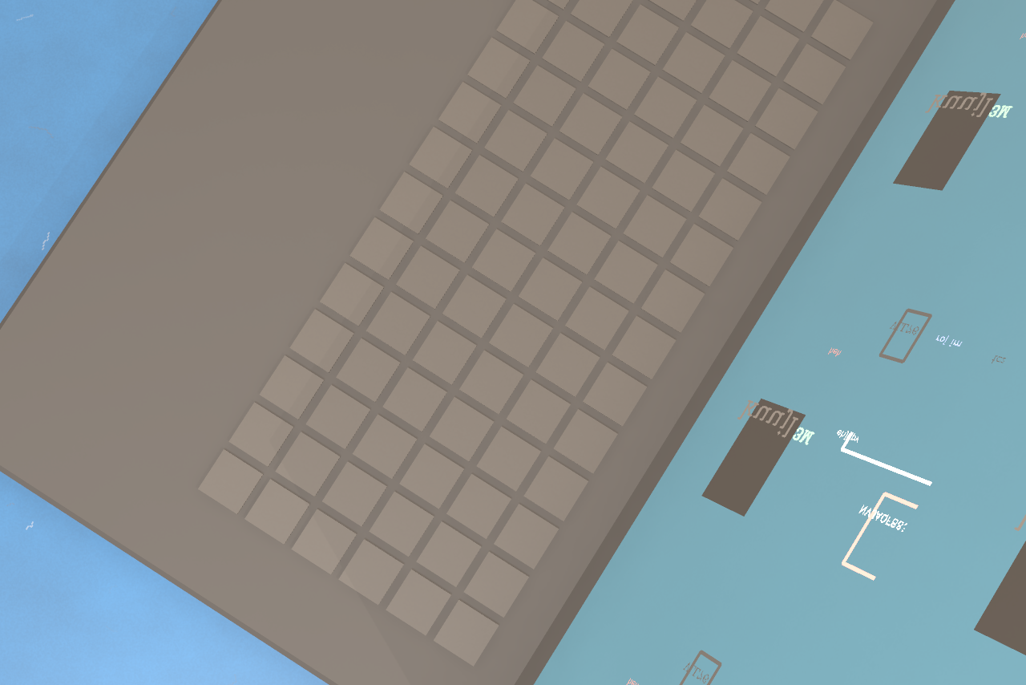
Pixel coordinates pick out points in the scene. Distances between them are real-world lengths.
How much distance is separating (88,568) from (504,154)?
204mm

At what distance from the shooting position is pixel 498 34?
530mm

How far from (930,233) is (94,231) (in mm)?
281

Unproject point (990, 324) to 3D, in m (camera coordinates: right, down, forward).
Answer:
(0.136, -0.005, 0.429)

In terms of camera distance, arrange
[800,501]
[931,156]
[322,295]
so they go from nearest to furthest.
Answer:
[800,501]
[931,156]
[322,295]

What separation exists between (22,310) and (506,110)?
182 mm

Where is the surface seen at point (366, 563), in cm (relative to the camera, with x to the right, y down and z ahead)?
(-4.9, 7.5, 50.8)

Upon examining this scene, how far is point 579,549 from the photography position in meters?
0.509

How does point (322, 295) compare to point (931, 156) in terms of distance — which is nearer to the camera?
point (931, 156)

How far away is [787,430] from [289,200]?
189 mm

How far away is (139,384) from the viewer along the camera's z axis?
517 millimetres

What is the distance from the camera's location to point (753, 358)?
1.642 ft

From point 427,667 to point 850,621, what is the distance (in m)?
0.157

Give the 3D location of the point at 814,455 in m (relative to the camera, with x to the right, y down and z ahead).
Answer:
(0.091, 0.034, 0.454)

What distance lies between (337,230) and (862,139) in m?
0.185

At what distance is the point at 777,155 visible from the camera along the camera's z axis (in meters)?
0.524

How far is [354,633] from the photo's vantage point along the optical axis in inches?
19.94

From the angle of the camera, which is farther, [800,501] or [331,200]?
[331,200]

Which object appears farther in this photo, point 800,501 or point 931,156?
point 931,156

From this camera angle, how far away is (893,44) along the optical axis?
53.0 centimetres

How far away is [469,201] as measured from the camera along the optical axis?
523mm

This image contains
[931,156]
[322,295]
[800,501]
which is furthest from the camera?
[322,295]

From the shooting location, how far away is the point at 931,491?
0.413 meters
